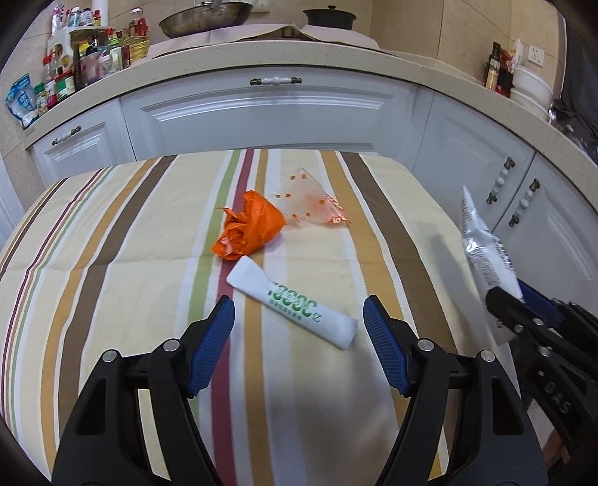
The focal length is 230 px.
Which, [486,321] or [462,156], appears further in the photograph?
[462,156]

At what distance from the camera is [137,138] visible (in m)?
0.437

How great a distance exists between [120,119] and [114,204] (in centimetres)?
35.3

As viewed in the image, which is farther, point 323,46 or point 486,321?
point 323,46

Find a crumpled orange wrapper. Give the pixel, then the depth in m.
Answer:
[250,232], 0.163 m

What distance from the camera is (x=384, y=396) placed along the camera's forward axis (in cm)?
11.0

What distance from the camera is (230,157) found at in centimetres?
30.1

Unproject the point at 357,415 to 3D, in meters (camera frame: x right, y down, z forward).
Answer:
(0.033, 0.100, 0.103)

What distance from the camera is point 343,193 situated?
0.250m

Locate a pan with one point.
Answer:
[205,18]

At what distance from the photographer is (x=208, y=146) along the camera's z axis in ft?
1.690

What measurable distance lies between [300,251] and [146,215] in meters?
0.173

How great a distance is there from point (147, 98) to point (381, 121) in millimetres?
621

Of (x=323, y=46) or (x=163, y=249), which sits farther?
(x=323, y=46)

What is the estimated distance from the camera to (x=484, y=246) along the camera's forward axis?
12.9cm

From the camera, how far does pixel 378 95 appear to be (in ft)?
1.668

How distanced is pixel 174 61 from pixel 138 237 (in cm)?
41.8

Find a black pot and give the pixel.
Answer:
(329, 16)

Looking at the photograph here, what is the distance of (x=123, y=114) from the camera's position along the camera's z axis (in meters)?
0.374

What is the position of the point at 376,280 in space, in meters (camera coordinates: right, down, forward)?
(0.059, 0.030, 0.170)
